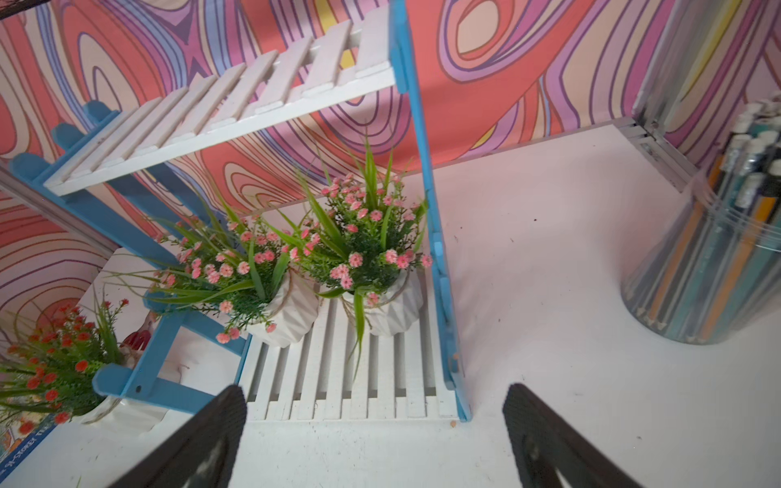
side offset the pencil cup ... right: 0.261 meters
the pencil cup z-depth ... 0.237 meters
